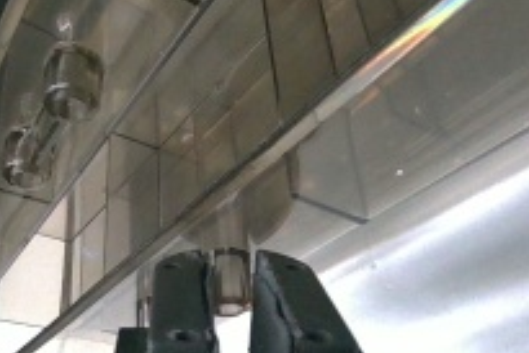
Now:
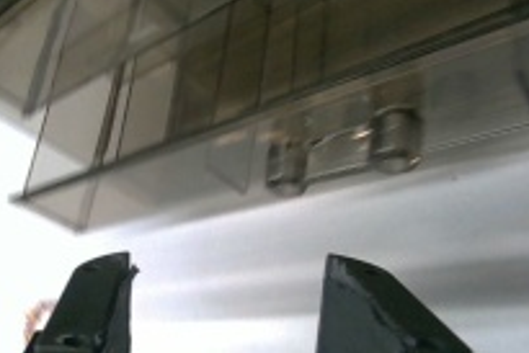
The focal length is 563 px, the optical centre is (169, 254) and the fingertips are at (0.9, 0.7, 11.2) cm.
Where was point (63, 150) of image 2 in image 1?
[30, 325]
